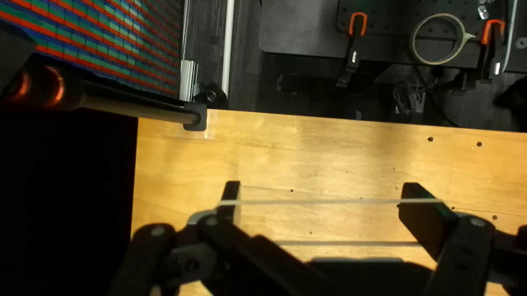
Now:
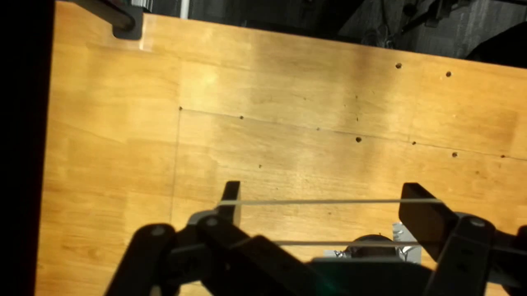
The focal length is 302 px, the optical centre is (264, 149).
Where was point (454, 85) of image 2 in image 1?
[486, 153]
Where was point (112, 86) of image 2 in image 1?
[183, 168]
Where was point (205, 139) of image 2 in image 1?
[261, 210]
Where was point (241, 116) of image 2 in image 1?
[291, 190]
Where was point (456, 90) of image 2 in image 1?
[489, 158]
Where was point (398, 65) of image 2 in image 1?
[430, 139]
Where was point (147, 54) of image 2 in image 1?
[210, 142]
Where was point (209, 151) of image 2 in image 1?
[266, 220]
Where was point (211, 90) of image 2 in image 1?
[264, 168]
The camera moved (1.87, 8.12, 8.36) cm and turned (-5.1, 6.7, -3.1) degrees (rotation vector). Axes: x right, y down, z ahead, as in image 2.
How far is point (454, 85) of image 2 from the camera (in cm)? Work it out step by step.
Match in image 1: (486, 153)
Lens distortion: small
With the camera's turn undone = (486, 153) rotated by (5.1, -6.7, 3.1) degrees = (436, 137)
Parallax in y = 137 - 85 = 52 px
Pixels from centre = 137 - 149 = -12 px
Depth = (focal length · move down - pixels from centre · move ahead) / parallax = (302 · 8.12 - (-12) · 8.36) / 52 = (2452.24 - (-100.32)) / 52 = 2552.56 / 52 = 49.1 cm
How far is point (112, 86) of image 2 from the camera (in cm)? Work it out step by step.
Match in image 1: (183, 168)
Lens distortion: small
With the camera's turn undone = (183, 168) rotated by (5.1, -6.7, 3.1) degrees = (144, 136)
Parallax in y = 136 - 86 = 50 px
Pixels from centre = 136 - 149 = -13 px
Depth = (focal length · move down - pixels from centre · move ahead) / parallax = (302 · 8.12 - (-13) · 8.36) / 50 = (2452.24 - (-108.68)) / 50 = 2560.92 / 50 = 51.2 cm
